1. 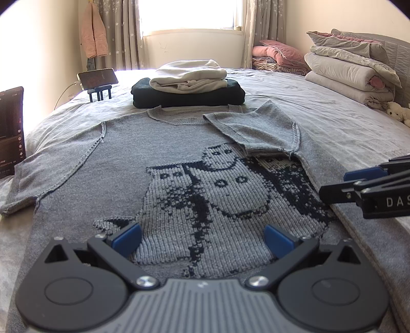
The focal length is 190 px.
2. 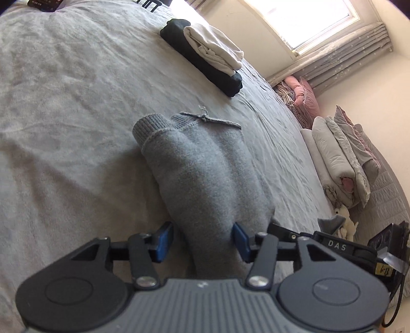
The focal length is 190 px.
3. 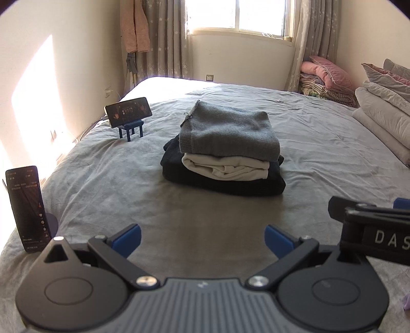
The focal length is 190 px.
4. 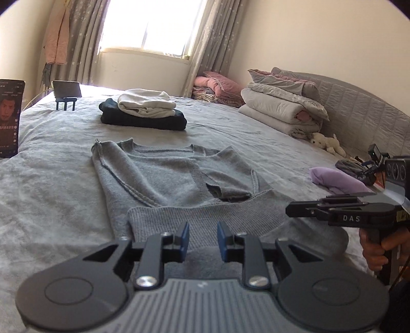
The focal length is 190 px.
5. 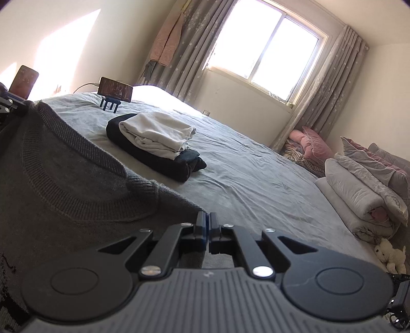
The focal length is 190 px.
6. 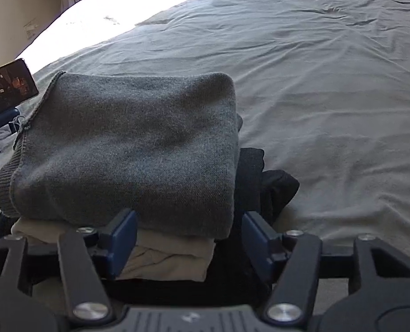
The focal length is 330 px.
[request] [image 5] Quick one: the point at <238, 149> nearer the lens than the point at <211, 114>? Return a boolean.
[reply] True
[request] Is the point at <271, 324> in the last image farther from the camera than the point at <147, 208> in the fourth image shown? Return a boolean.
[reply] False
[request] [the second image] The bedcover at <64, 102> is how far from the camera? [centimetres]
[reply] 14.6 cm
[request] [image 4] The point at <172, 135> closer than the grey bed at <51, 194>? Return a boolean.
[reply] False
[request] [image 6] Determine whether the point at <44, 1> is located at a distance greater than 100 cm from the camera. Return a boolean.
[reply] True
